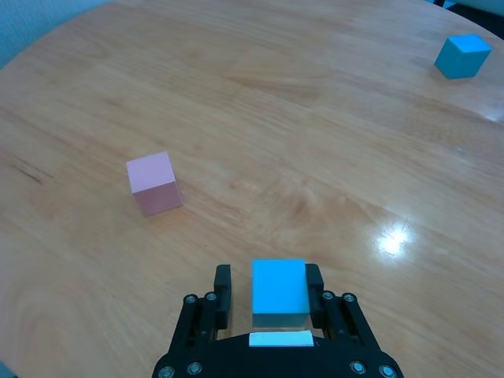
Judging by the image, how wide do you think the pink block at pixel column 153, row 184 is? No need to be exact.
Approximately 0.03 m.
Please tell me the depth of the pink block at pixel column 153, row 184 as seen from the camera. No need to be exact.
It's 0.21 m away.
